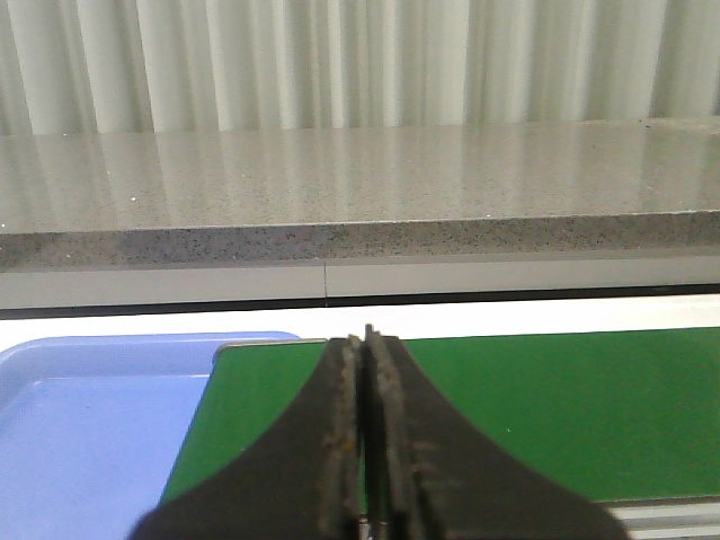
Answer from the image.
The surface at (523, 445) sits 11.7 inches from the camera.
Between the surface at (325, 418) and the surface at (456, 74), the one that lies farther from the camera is the surface at (456, 74).
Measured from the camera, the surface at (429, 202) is 23.8 inches away.
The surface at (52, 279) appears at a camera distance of 22.7 inches.
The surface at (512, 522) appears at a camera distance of 2.2 inches.
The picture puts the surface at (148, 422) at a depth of 16.8 inches.
